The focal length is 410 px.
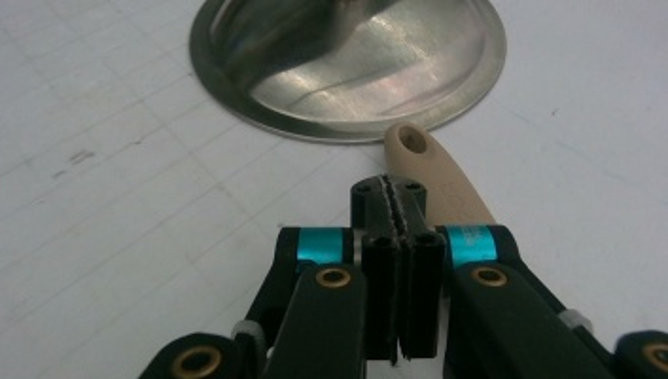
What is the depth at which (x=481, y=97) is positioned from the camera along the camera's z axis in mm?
168

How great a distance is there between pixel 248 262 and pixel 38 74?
0.137 metres

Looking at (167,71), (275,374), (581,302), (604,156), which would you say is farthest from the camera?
(167,71)

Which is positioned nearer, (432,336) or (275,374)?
(275,374)

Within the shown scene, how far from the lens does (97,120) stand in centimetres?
16.7

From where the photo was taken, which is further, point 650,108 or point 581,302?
point 650,108

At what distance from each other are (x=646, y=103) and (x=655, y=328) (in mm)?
100

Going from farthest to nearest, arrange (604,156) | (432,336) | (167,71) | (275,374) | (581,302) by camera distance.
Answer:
(167,71), (604,156), (581,302), (432,336), (275,374)

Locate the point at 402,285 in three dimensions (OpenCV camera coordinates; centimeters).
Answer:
(1.3, 1.8, 7.6)

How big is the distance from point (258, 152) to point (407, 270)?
97 mm

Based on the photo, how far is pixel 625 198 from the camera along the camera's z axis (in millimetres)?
143

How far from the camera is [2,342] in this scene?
119mm

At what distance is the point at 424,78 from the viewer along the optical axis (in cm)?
17.1

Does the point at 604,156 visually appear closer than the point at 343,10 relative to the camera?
Yes

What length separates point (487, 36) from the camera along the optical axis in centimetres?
18.8

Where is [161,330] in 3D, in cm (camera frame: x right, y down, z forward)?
(-5.0, 4.1, 12.0)

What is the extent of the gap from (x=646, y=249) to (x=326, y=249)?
11.7 centimetres

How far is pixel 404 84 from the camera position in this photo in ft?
0.555

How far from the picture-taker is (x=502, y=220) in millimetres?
139

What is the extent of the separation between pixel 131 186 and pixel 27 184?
0.125ft

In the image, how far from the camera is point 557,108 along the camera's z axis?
16.8cm

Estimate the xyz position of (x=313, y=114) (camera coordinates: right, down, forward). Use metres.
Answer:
(-0.008, -0.029, 0.163)

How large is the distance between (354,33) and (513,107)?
0.251 feet
